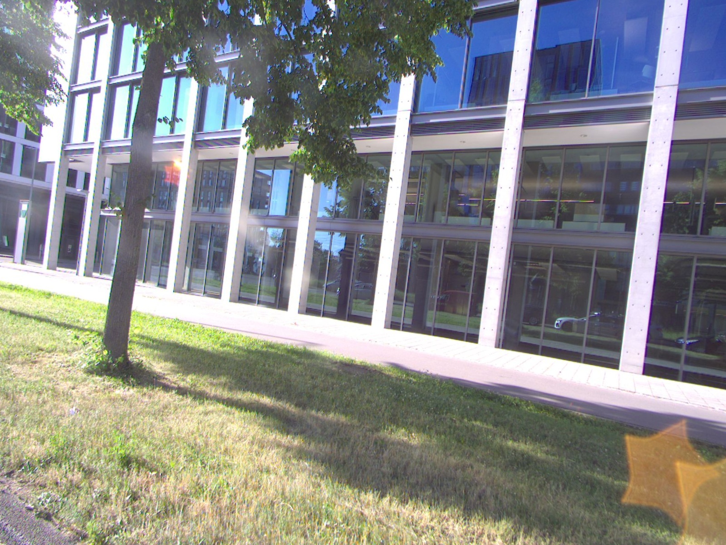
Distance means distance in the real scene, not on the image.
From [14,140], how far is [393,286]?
43.7m

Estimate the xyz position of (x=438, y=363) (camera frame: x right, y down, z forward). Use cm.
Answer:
(164, 193, 982)

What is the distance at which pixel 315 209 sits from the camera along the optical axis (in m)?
17.6

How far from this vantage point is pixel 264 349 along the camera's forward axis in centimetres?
882

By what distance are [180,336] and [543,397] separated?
6801 millimetres

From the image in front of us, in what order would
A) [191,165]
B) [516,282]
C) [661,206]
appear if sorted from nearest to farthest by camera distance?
[661,206], [516,282], [191,165]

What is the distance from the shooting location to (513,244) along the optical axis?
50.6 feet

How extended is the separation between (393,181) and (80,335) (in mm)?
5739

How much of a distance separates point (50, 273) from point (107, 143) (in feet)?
25.1

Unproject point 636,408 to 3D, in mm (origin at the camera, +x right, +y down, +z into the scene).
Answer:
(4749, 2271, 7855)

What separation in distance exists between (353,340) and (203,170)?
1804 cm

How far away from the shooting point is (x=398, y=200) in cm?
1549

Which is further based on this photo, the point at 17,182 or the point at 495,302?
the point at 17,182

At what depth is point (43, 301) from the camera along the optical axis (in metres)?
11.8

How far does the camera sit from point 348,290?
20.4m

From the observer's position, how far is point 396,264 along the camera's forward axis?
51.6 feet

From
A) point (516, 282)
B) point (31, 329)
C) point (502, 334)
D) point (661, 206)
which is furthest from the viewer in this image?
point (516, 282)

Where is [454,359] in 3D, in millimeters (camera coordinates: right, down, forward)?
(2168, 2004, 10654)

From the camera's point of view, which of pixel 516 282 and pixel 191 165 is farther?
pixel 191 165

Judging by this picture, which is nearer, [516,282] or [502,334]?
[502,334]

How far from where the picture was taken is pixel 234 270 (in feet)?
63.0

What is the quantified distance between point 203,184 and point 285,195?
7697mm

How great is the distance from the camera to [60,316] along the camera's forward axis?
8776 millimetres
